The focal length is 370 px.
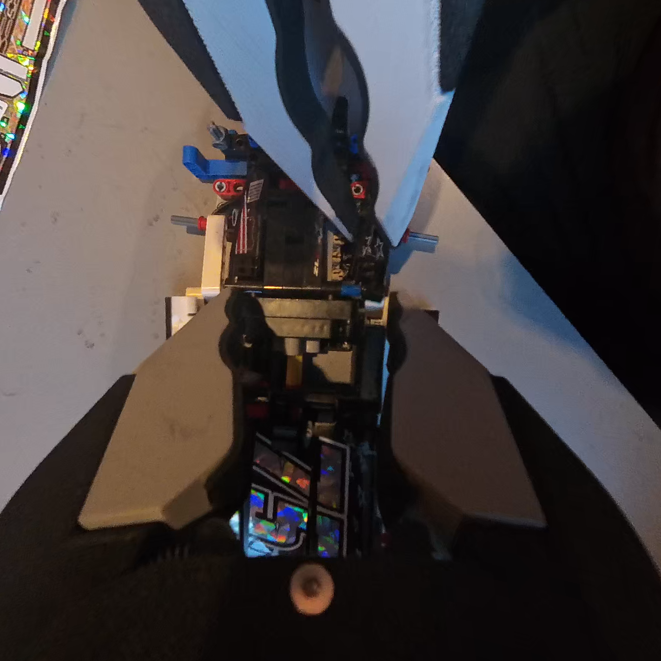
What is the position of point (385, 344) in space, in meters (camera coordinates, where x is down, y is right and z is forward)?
(0.005, 0.022, 0.154)

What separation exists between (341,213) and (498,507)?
0.111 m

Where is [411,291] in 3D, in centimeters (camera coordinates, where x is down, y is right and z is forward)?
(-2.1, 4.3, 20.3)

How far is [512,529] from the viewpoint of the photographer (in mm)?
62

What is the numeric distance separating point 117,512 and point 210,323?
0.057 m

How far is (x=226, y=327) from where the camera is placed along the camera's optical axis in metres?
0.107

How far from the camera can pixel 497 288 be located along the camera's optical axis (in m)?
0.202

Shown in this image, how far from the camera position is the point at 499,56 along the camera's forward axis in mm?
285

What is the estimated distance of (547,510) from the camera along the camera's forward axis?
6.5cm

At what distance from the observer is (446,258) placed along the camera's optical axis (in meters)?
0.202

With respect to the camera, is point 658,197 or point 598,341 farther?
point 598,341

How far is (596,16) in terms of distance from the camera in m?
0.275

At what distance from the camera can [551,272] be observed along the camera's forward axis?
0.351 meters

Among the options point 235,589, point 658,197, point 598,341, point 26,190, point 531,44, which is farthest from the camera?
point 598,341

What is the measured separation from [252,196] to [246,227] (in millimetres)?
14

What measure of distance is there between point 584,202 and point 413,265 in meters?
0.196

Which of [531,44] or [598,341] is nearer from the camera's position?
[531,44]

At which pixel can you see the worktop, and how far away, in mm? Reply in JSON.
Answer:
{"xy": [101, 268], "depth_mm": 204}
